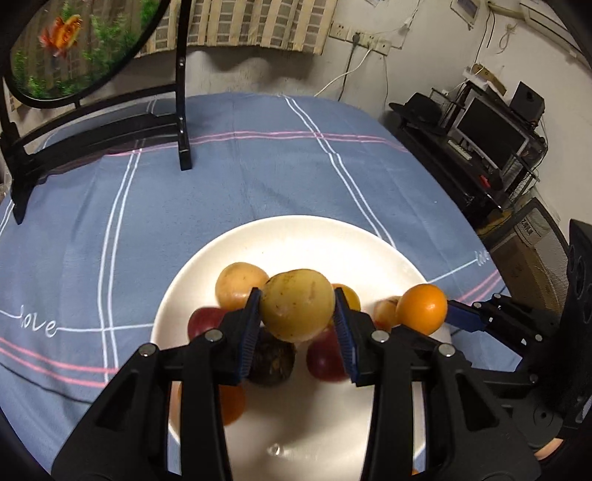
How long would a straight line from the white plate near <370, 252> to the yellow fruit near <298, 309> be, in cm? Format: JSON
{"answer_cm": 14.5}
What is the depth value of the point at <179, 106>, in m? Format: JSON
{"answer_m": 0.258}
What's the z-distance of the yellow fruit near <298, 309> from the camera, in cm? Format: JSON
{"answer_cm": 9.8}
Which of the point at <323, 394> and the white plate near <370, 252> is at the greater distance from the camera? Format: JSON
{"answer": "white plate near <370, 252>"}
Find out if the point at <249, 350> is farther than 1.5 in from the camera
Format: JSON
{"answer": true}
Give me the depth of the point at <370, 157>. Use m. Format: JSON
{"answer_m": 0.359}
